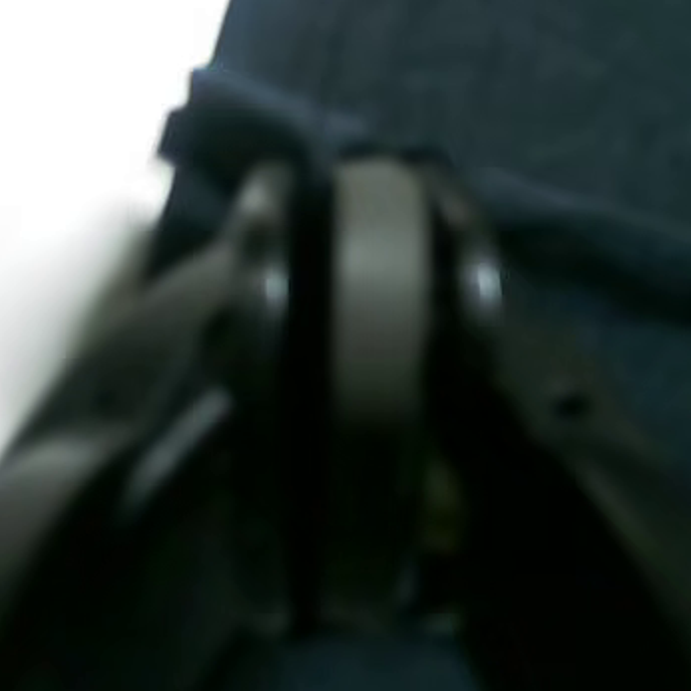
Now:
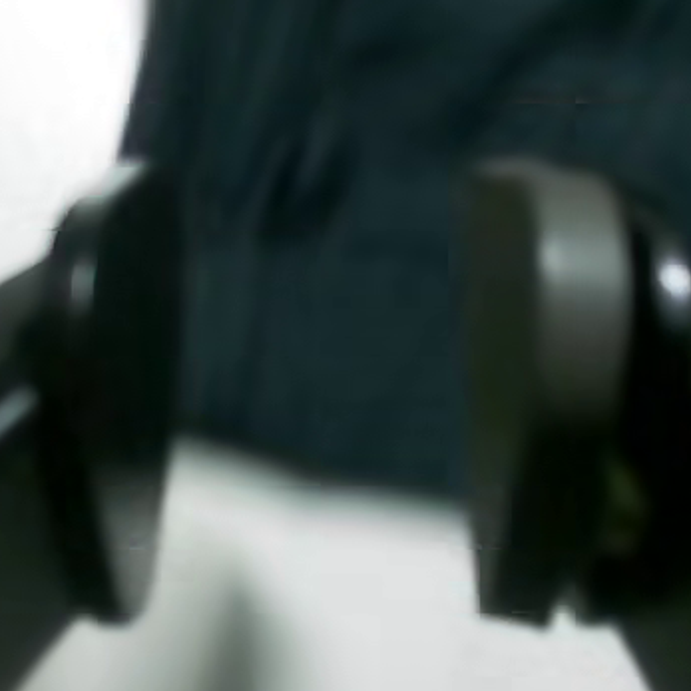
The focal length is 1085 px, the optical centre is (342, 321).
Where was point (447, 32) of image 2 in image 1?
hidden
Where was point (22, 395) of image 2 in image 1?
on the gripper
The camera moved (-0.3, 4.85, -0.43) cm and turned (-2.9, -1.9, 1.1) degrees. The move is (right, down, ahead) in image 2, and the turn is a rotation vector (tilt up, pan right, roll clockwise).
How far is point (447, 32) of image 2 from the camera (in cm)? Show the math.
Match in image 1: hidden, so can't triangulate
Depth ≈ 19.7 cm
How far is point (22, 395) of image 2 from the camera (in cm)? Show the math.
Match in image 1: it moves with the camera, so can't triangulate
Depth ≈ 8.8 cm
